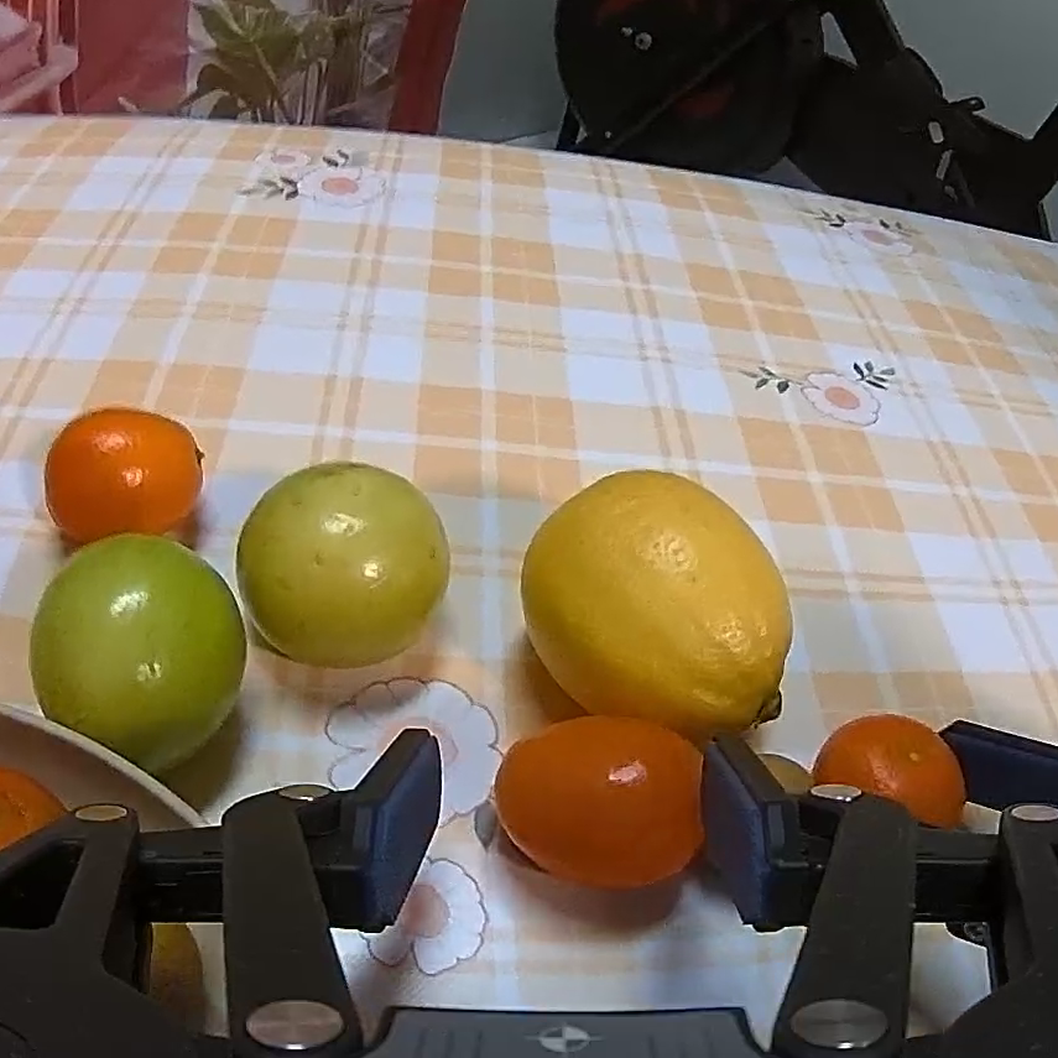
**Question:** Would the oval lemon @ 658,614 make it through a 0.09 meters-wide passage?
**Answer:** yes

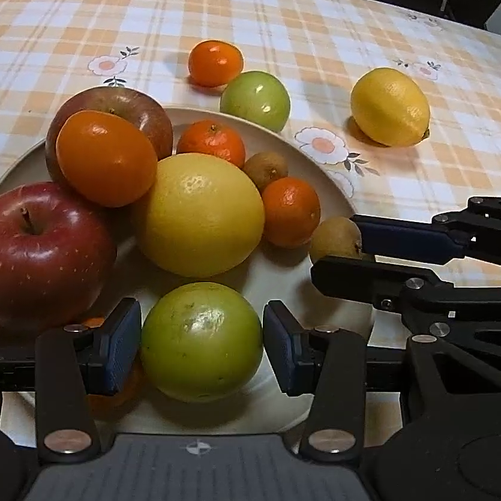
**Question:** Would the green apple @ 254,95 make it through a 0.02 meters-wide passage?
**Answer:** no

